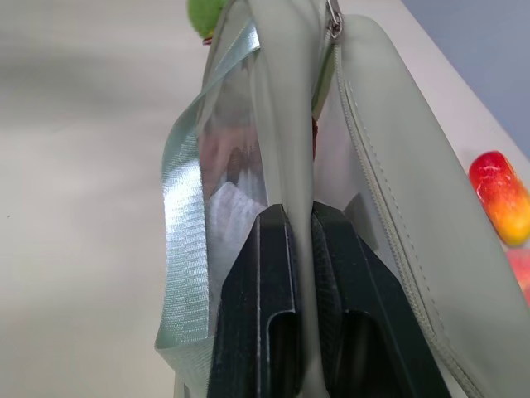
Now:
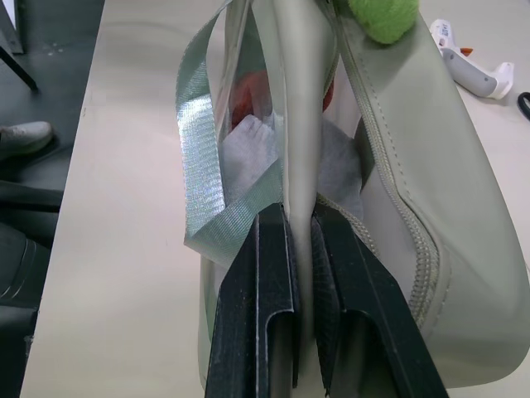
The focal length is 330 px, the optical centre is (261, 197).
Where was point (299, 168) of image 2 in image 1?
moved
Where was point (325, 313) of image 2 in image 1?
on the gripper
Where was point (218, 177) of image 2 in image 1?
moved
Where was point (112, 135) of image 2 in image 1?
out of view
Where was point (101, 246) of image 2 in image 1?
out of view
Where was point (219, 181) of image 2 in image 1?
moved
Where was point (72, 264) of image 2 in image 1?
out of view
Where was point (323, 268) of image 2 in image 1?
on the gripper
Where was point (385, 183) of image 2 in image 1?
moved
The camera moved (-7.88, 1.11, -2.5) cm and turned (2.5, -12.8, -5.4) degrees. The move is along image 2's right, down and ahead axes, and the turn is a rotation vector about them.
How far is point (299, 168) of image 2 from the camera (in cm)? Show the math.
Same point in image 1: it moved, so can't triangulate
Estimated depth: about 8.3 cm
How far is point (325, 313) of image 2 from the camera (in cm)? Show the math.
Same point in image 1: it moves with the camera, so can't triangulate
Estimated depth: about 6.6 cm
